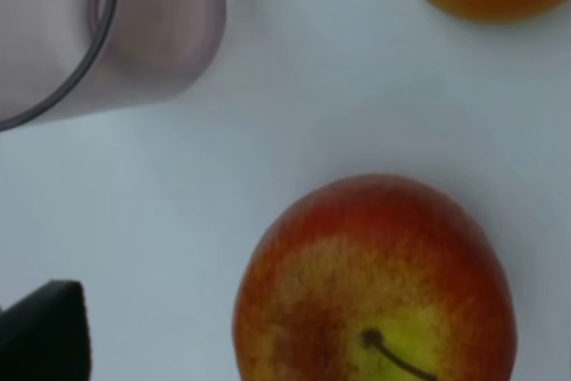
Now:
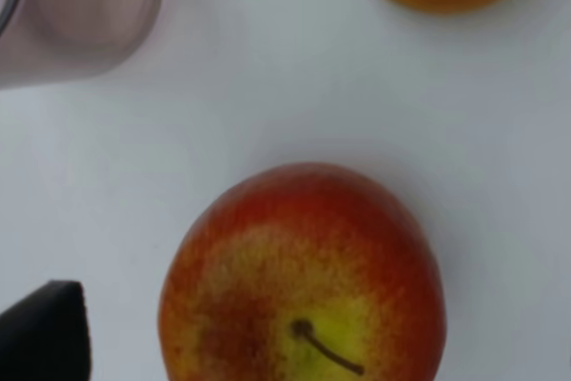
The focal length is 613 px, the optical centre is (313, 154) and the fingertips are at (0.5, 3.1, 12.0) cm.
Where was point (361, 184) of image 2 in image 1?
[425, 194]
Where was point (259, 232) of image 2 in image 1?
[328, 243]
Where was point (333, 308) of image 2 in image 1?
[403, 318]
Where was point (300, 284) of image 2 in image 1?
[369, 294]
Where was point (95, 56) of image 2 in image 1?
[166, 81]
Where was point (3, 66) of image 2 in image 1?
[88, 96]
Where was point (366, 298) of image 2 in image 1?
[436, 308]
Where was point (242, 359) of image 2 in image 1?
[315, 368]
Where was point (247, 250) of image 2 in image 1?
[317, 262]
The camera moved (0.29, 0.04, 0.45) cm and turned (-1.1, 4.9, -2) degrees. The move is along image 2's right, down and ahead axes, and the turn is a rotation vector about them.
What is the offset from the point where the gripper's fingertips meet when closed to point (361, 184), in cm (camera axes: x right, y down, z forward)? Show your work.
Same point in image 1: (425, 194)
Lens distortion: small
Corrected for the turn = (425, 194) rotated by (1.1, -4.9, 2) degrees = (370, 185)
Parallax in x = 370 - 361 = 9 px, too small to triangulate
Depth ~ 16.5 cm
Right of the camera = (x - centre x) * depth / focal length = (361 - 313) * 16.5 / 613 = 1.3 cm
Down from the camera = (y - centre y) * depth / focal length = (184 - 154) * 16.5 / 613 = 0.8 cm
Offset = (right, down, depth) - fingertips = (1.3, 0.8, 16.5) - (0.5, 3.1, 12.0) = (0.8, -2.3, 4.5) cm
Between the fingers? no
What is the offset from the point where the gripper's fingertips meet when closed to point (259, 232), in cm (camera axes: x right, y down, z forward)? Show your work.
Same point in image 1: (328, 243)
Lens distortion: small
Corrected for the turn = (328, 243) rotated by (1.1, -4.9, 2) degrees = (273, 231)
Parallax in x = 273 - 259 = 14 px
Pixels from centre = 273 - 313 = -40 px
Depth = (focal length * move right - pixels from centre * move ahead) / parallax = (613 * 0.29 - (-40) * 0.45) / 14 = (177.77 - (-18)) / 14 = 195.77 / 14 = 14.0 cm
Right of the camera = (x - centre x) * depth / focal length = (259 - 313) * 14.0 / 613 = -1.2 cm
Down from the camera = (y - centre y) * depth / focal length = (232 - 154) * 14.0 / 613 = 1.8 cm
Offset = (right, down, depth) - fingertips = (-1.2, 1.8, 14.0) - (0.5, 3.1, 12.0) = (-1.7, -1.3, 2.0) cm
Between the fingers? no
